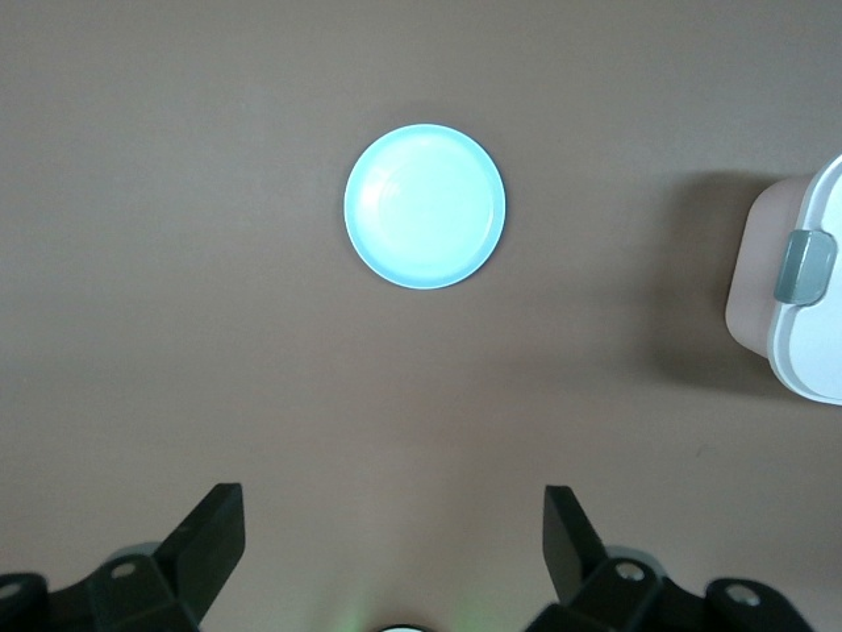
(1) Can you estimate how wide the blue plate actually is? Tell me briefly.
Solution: Somewhere near 18.4cm.
